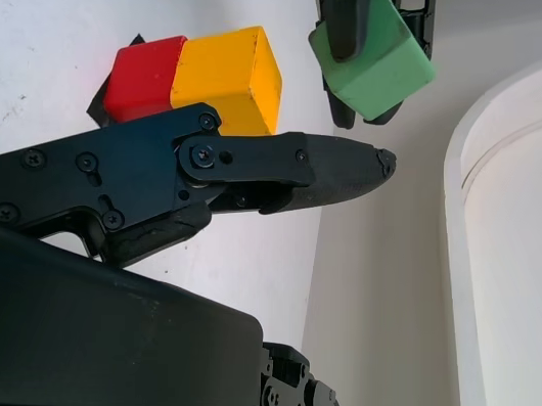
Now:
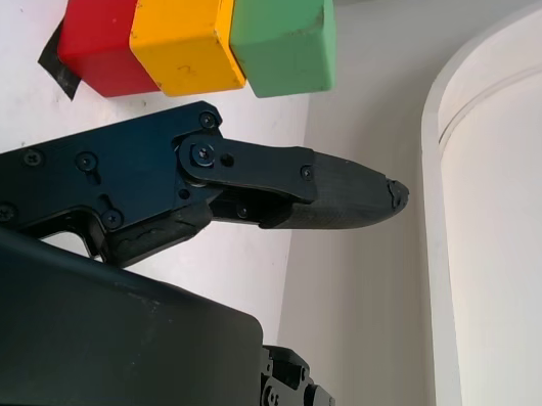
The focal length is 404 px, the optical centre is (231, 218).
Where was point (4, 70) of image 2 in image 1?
[57, 119]
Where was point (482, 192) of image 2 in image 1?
[507, 239]
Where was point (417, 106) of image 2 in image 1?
[439, 151]
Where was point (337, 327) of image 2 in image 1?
[358, 373]
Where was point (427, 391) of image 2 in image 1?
out of view
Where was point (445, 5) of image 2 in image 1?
[466, 54]
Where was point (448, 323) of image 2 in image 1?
[474, 374]
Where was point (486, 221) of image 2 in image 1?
[512, 268]
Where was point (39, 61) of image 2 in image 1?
[87, 111]
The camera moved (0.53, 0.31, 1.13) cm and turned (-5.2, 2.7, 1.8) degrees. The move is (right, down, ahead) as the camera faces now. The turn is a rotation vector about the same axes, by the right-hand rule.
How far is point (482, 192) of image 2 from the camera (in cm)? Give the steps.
Same point in image 1: (507, 239)
Lens distortion: small
Without the rotation = (507, 239) rotated by (5.2, -2.7, -1.8) degrees = (480, 194)
Parallax in x = 480 - 482 = -2 px, too small to triangulate
Depth by eye ≈ 88.4 cm
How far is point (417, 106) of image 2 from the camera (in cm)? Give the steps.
Same point in image 1: (439, 151)
Lens distortion: small
Without the rotation = (439, 151) rotated by (5.2, -2.7, -1.8) degrees = (417, 108)
Parallax in y = 108 - 106 = 2 px, too small to triangulate
Depth by eye ≈ 108.7 cm
